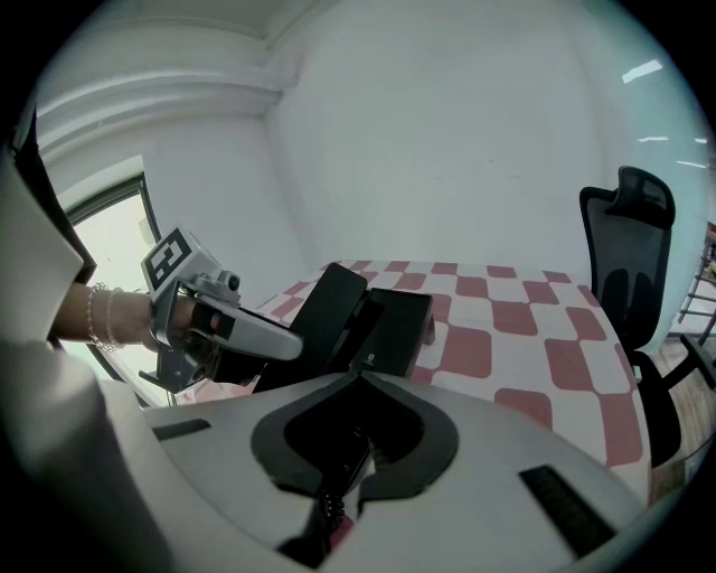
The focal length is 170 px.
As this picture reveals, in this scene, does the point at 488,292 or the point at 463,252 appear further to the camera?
the point at 463,252

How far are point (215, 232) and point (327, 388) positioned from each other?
1432 millimetres

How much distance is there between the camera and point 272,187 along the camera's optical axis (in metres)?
1.290

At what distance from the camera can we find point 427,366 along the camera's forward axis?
20.0 centimetres

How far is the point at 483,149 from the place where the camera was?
579 millimetres

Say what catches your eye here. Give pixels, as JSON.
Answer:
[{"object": "black office chair", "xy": [627, 242]}]

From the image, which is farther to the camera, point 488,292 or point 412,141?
point 412,141

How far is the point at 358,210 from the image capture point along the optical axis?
1110 mm

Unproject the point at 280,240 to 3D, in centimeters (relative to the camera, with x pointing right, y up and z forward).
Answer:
(-73.9, 41.8, 142.9)

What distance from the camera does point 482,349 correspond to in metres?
0.196

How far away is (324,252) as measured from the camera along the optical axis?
58.27 inches

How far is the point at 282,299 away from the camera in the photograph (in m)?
0.490

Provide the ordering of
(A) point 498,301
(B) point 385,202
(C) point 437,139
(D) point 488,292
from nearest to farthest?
(A) point 498,301, (D) point 488,292, (C) point 437,139, (B) point 385,202

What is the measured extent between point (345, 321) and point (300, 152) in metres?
1.483

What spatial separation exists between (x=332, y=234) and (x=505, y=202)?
1.176m

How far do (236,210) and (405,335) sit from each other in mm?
1504

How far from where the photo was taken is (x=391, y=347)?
0.476 ft

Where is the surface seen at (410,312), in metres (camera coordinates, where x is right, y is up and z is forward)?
(0.047, -0.026, 0.159)
